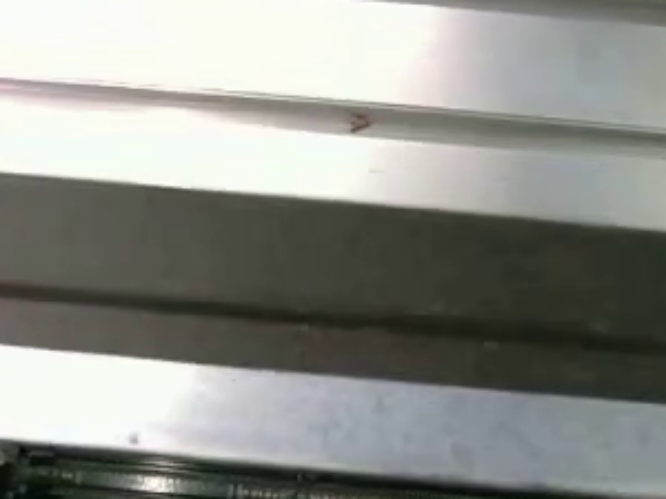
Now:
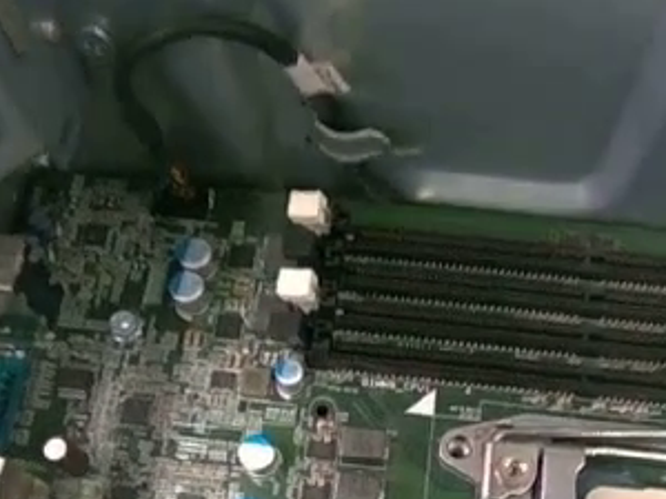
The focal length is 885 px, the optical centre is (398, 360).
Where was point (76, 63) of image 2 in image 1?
out of view
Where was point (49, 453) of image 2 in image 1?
out of view
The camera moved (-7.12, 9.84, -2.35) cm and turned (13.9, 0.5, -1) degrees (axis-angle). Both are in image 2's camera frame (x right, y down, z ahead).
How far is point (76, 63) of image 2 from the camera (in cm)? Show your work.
In image 1: out of view, so can't triangulate
Depth ≈ 17.8 cm
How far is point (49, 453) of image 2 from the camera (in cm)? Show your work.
In image 1: out of view, so can't triangulate
Depth ≈ 18.8 cm
